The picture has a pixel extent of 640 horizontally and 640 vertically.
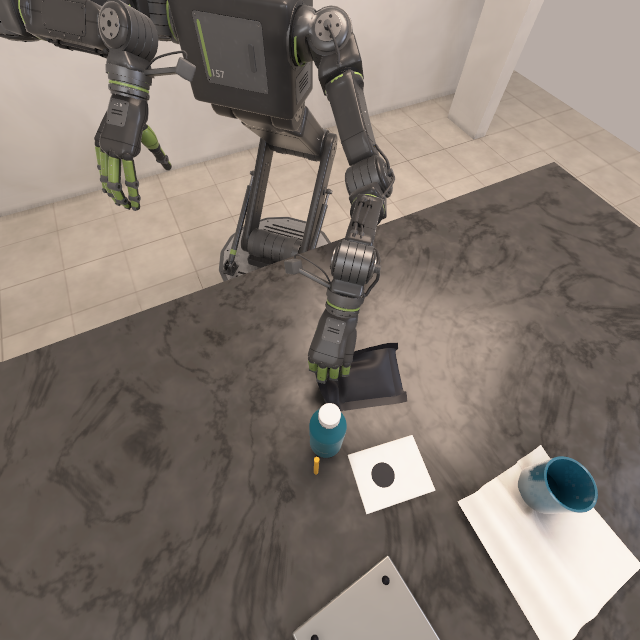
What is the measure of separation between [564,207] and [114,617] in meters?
1.345

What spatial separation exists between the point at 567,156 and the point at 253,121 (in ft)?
7.751

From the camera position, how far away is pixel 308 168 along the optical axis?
2.261 m

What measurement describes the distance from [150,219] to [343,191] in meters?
1.133

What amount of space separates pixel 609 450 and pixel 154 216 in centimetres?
217.5

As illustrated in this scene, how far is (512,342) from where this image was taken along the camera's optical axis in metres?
0.779

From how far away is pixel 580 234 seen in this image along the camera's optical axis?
3.122ft

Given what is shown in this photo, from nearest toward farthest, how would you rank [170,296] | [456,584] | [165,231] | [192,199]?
1. [456,584]
2. [170,296]
3. [165,231]
4. [192,199]

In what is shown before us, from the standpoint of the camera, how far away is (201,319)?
0.794 meters

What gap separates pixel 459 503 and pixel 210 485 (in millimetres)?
430

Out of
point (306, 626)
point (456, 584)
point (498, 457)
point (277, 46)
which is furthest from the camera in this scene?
point (277, 46)

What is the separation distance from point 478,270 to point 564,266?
22.3cm

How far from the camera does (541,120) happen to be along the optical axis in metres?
2.591

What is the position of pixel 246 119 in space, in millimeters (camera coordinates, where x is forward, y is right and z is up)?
(1002, -208, 567)

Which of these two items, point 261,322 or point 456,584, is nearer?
point 456,584

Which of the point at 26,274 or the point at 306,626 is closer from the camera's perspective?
the point at 306,626

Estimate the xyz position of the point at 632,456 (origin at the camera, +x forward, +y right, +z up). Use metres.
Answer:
(0.660, 0.582, -0.254)

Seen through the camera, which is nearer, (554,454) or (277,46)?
(554,454)

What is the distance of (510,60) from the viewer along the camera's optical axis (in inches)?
80.91

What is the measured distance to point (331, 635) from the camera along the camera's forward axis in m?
0.516

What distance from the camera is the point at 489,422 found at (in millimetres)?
688

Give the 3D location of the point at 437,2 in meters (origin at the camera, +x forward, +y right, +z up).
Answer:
(2.156, 0.716, 1.934)

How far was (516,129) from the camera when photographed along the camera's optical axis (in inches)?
99.45
